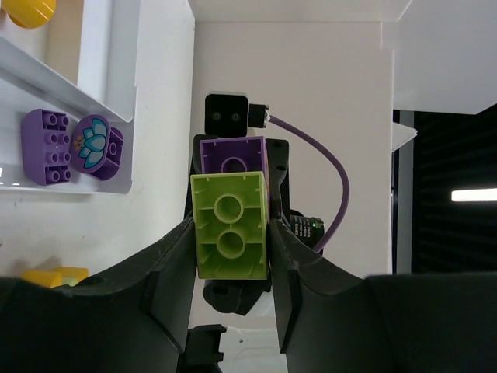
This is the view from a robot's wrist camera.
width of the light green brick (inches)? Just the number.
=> 1.2
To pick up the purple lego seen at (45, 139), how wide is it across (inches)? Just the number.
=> 1.5
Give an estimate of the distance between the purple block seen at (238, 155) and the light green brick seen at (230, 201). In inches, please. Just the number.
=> 1.2
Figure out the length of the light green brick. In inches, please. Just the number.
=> 1.8
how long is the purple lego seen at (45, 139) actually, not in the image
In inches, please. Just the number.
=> 2.4
